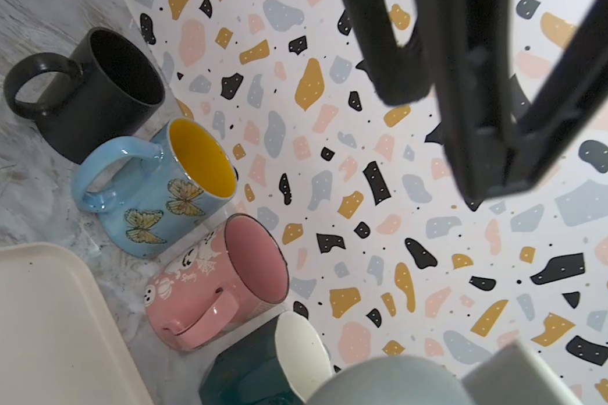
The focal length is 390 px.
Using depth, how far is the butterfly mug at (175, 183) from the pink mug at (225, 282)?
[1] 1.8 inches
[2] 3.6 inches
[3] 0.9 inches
[2]
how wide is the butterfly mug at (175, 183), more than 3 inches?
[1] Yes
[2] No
[1]
